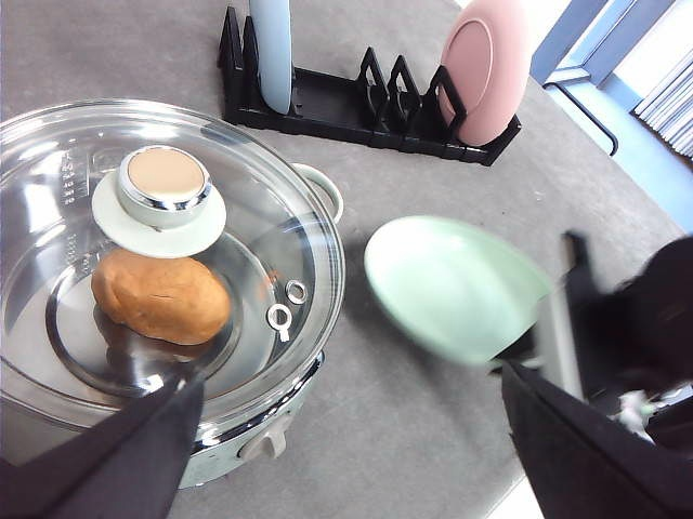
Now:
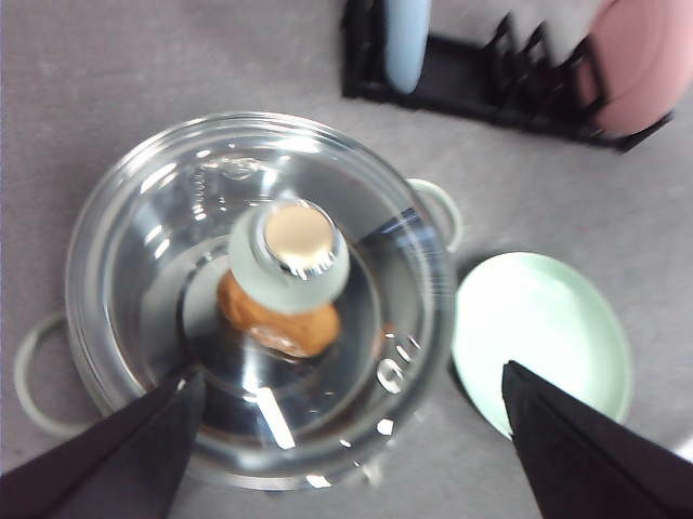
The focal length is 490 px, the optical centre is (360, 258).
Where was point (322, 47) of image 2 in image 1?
[199, 82]
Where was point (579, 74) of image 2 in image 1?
[438, 98]
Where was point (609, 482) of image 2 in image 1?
on the gripper
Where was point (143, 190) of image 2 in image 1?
[1, 171]
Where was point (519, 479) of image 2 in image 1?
[438, 458]
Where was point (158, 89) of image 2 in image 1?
hidden
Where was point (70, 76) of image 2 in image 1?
out of view
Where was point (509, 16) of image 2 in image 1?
[369, 51]
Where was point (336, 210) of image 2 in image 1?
hidden
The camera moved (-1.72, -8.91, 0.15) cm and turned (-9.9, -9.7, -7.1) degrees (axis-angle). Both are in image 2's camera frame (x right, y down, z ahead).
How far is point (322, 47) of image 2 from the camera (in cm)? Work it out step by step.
Match in image 1: (199, 82)
Lens distortion: small
Corrected for the turn = (199, 82) rotated by (9.9, 9.7, 7.1) degrees = (306, -27)
Shift in y = -27 - 47 = -74 px
Pixels from centre = -27 - 258 = -285 px
Depth = (focal length * move down - pixels from centre * move ahead) / shift = (490 * (-8.91) - (-285) * 0.15) / (-74) = (-4365.9 - (-42.75)) / (-74) = -4323.15 / (-74) = 58.4 cm
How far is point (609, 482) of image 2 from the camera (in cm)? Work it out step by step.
Match in image 1: it moves with the camera, so can't triangulate
Estimated depth ~ 8.2 cm
